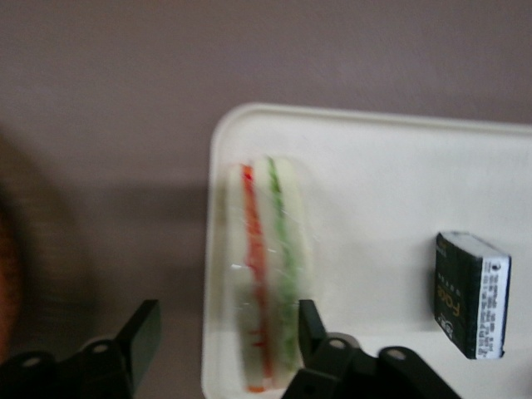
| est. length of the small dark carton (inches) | 3.4 |
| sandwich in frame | Yes. |
